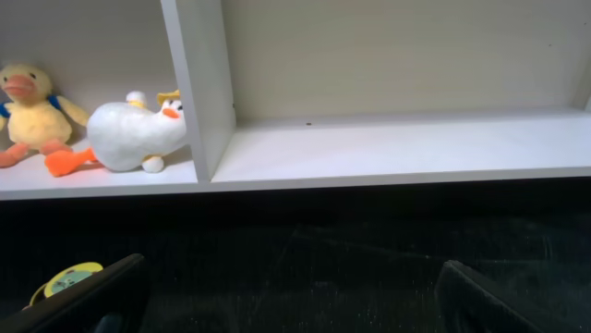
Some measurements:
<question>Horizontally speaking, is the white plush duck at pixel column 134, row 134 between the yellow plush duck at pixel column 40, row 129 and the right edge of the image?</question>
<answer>Yes</answer>
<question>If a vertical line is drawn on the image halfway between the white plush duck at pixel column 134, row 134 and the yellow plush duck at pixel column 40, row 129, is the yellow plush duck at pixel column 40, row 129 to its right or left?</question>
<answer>Left</answer>
